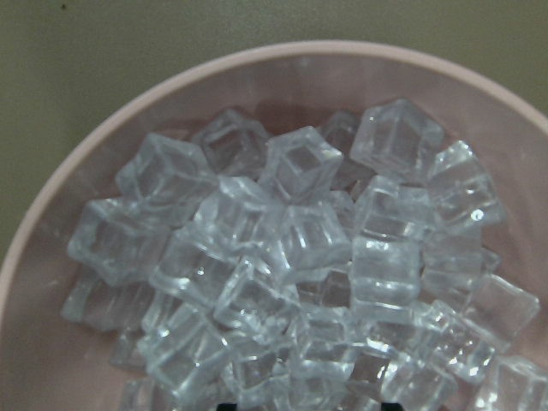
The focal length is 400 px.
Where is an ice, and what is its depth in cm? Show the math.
Position in the image: (398, 141)
Edges: (362, 121), (434, 157)
Size in pixels = √((434 - 362)² + (157 - 121)²) = 80 px
Real size ≈ 3.1 cm
Distance from the camera = focal length · real size / size in pixels = 400 · 3.1 / 80 = 15.5 cm
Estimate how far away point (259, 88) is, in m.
0.139
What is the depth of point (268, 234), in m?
0.144
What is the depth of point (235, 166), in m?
0.144
